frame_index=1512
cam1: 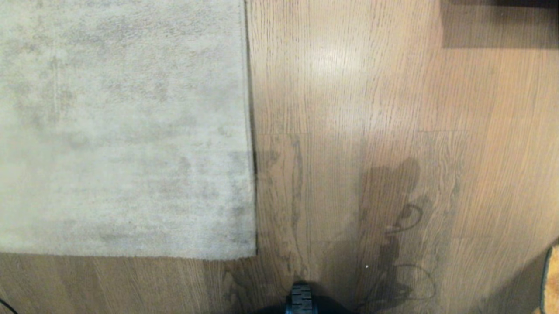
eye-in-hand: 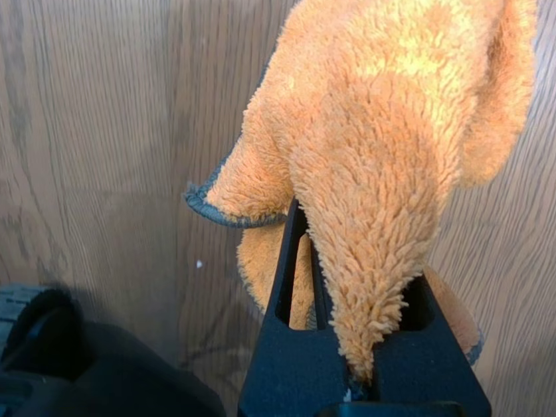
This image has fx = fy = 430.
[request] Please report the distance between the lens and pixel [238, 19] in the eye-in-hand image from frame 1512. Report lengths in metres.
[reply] 0.426m
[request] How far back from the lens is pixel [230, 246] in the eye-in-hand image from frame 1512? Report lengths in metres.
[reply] 0.510m
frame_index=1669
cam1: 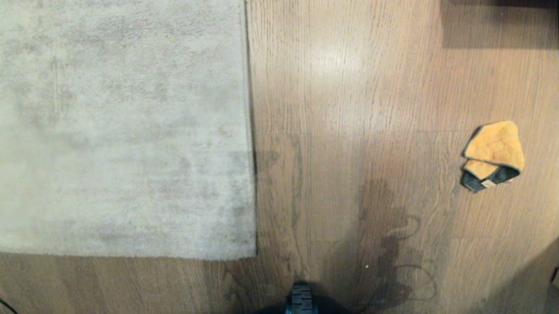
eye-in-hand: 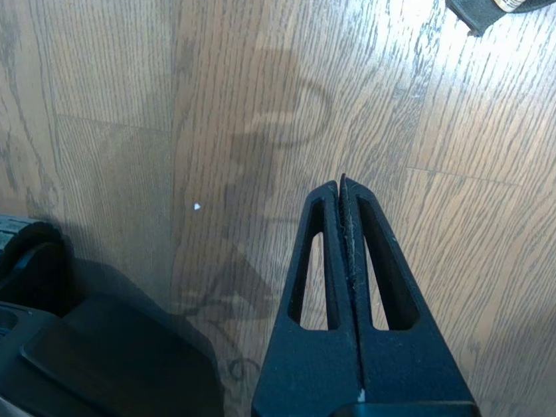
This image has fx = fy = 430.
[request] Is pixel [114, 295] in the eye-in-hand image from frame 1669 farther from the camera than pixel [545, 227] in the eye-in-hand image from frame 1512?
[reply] Yes
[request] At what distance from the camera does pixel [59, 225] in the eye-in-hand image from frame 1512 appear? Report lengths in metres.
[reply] 0.525m
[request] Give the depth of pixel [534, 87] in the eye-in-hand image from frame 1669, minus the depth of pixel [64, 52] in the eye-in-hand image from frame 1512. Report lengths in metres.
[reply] -0.062m
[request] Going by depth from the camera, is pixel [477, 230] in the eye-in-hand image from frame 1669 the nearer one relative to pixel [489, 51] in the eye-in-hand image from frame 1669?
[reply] No
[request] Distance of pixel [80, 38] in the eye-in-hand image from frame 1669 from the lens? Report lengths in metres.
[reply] 0.437m
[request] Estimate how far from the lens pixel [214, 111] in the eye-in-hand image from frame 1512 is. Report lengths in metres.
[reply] 0.459m
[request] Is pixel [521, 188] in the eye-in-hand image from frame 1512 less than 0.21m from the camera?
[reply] No
